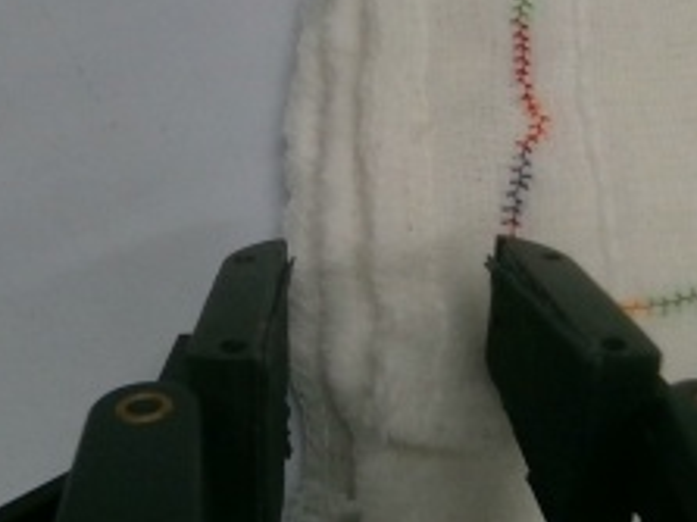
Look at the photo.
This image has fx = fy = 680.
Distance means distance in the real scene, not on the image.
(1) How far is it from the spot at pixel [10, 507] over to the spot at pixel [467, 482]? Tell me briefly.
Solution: Straight line: 5.6 cm.
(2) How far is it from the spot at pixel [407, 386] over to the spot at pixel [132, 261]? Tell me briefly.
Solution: Straight line: 5.4 cm.
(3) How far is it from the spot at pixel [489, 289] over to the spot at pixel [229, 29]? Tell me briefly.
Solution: Straight line: 7.6 cm.
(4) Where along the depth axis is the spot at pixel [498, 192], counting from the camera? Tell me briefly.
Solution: 10.4 cm or so.
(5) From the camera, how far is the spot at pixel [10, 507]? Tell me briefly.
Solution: 6.3 cm or so.
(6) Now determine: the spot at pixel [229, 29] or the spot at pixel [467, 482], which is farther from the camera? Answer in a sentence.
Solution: The spot at pixel [229, 29] lies farther out.
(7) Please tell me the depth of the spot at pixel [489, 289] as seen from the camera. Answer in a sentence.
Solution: The depth is 10.0 cm.
